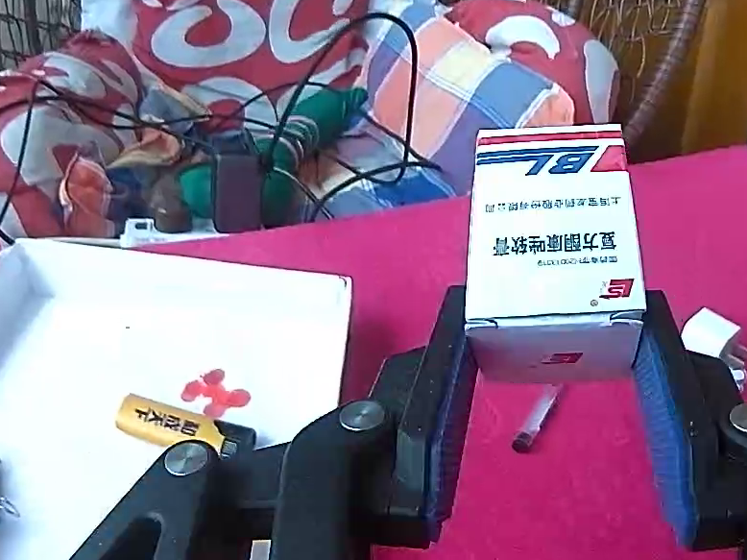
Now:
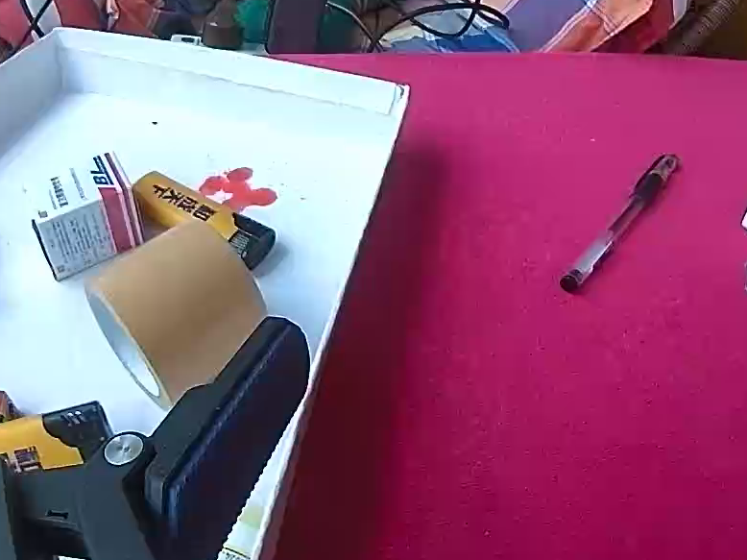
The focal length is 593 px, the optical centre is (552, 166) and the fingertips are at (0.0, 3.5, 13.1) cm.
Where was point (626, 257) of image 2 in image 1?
[571, 407]
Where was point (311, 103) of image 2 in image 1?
[266, 299]
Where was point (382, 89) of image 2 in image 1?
[328, 283]
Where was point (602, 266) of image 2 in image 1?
[549, 421]
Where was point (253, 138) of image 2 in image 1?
[219, 333]
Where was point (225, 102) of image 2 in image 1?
[189, 298]
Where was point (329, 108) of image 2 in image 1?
[283, 302]
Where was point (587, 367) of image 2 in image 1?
[543, 520]
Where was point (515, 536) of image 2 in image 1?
out of view
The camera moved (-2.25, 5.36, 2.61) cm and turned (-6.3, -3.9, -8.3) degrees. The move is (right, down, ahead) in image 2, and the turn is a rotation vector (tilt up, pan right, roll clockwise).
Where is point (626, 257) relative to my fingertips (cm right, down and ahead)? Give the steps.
Match in image 1: (571, 407)
Lens distortion: too large to triangulate
Estimated depth: about 28.6 cm
Right of the camera = (x - centre x) * depth / focal length = (626 - 552) * 28.6 / 593 = 3.6 cm
Down from the camera = (y - centre y) * depth / focal length = (257 - 166) * 28.6 / 593 = 4.4 cm
From the fingertips = (right, down, depth) - fingertips = (3.6, 4.4, 28.6) - (0.0, 3.5, 13.1) = (3.6, 0.9, 15.5) cm
Would closing now pinch that exact spot? no
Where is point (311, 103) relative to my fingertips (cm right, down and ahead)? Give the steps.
Match in image 1: (266, 299)
Lens distortion: too large to triangulate
Estimated depth: about 30.0 cm
Right of the camera: about -13.0 cm
Down from the camera: about -3.4 cm
From the fingertips = (right, down, depth) - fingertips = (-13.0, -3.4, 30.0) - (0.0, 3.5, 13.1) = (-13.0, -6.9, 16.9) cm
Would closing now pinch that exact spot? no
